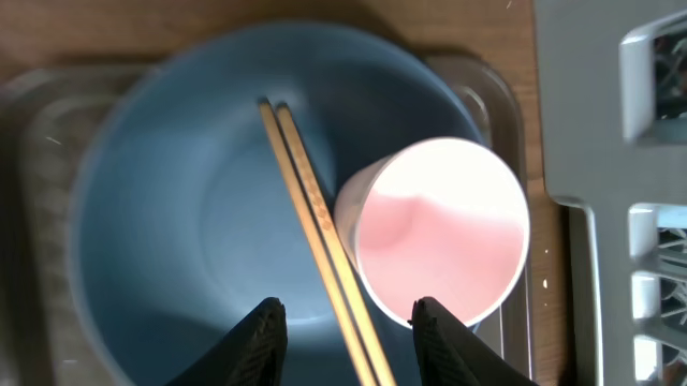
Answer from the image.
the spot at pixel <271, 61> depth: 6.8 in
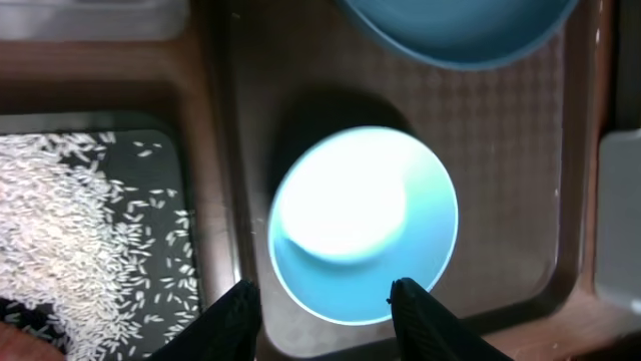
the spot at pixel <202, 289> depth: 8.6 in
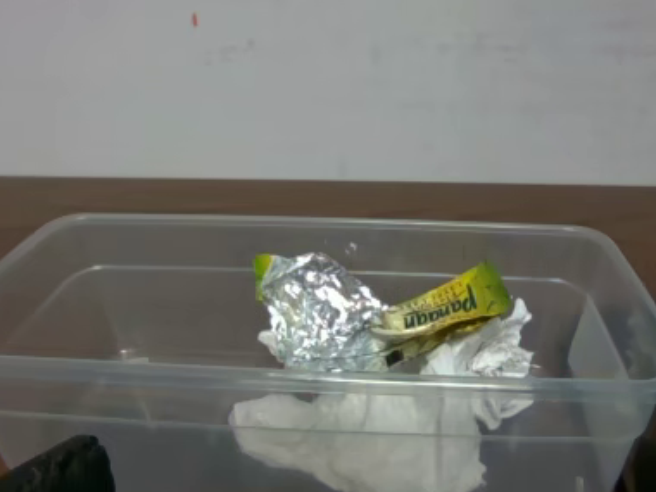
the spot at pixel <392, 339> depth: 11.2 in
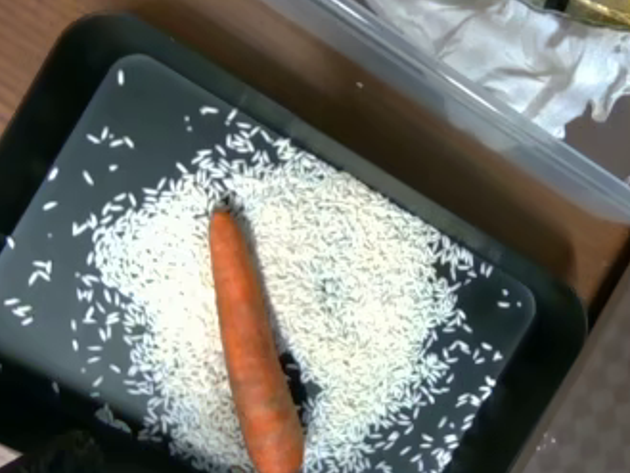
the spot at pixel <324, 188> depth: 12.3 in
